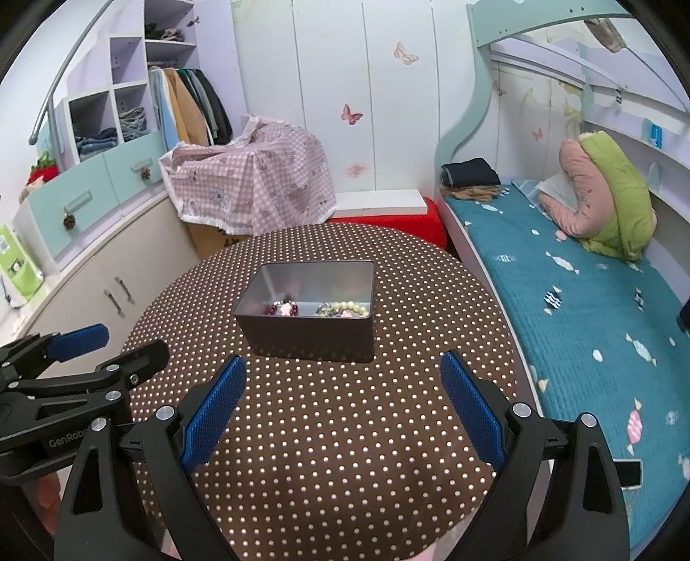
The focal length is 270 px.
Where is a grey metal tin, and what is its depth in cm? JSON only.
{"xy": [308, 337], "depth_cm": 26.4}
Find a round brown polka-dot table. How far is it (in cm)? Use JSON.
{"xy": [345, 453], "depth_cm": 20.2}
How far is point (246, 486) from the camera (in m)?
0.178
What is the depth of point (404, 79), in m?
1.155
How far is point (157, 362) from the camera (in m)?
0.122
